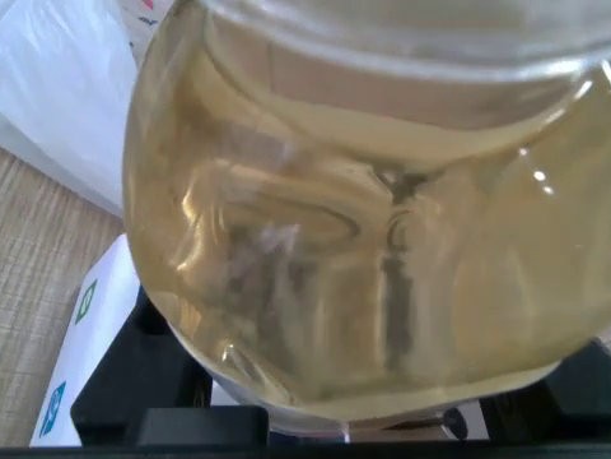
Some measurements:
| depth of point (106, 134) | 198 mm |
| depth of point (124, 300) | 156 mm |
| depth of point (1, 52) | 195 mm |
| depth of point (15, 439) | 158 mm |
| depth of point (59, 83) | 191 mm |
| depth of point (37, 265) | 197 mm |
